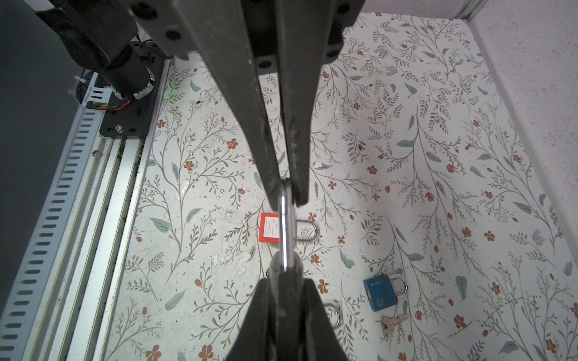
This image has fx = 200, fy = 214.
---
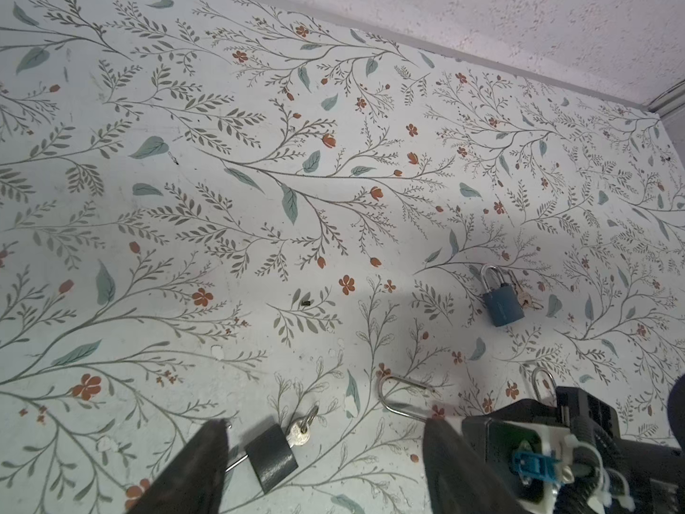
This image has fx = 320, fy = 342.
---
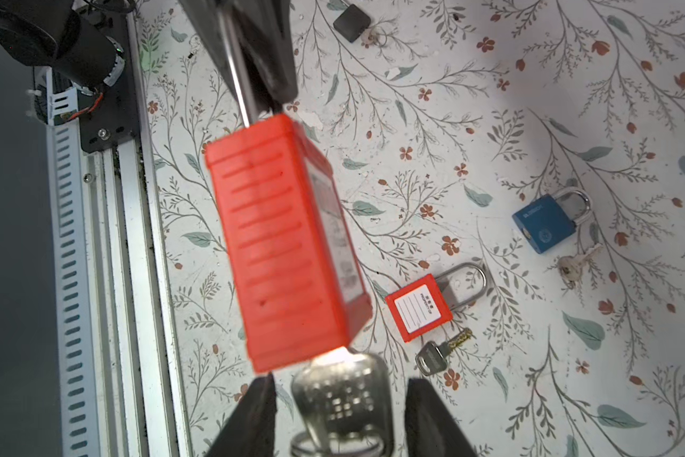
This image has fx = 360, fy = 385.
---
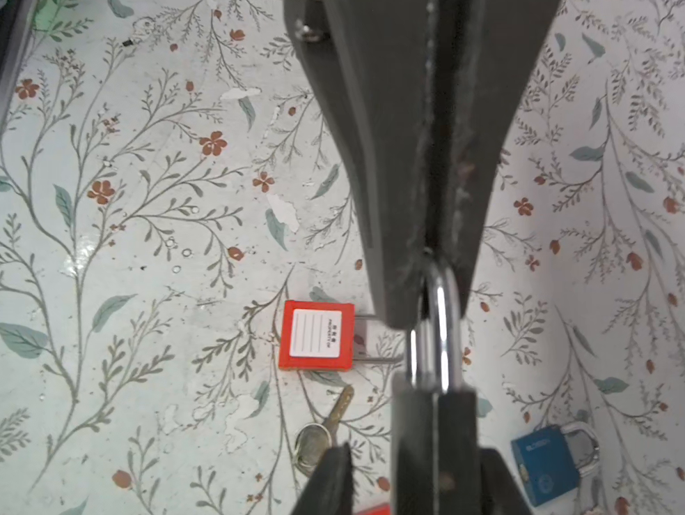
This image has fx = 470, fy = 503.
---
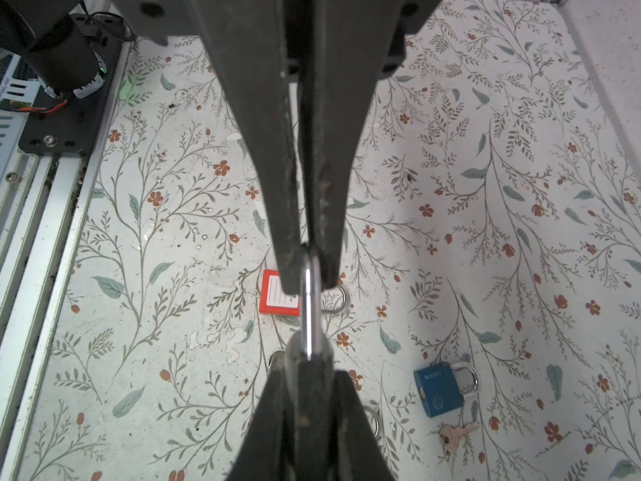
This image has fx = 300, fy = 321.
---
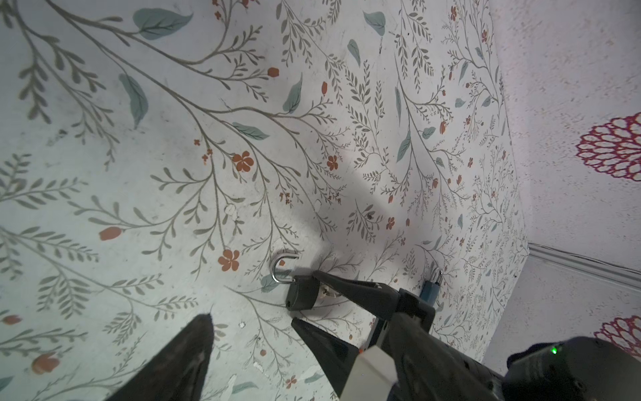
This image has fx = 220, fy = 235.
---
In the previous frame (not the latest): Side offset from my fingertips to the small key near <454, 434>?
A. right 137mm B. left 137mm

A.

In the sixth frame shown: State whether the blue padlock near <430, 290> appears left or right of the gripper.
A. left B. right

B.

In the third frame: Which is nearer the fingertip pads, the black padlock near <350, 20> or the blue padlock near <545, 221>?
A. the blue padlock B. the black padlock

A.

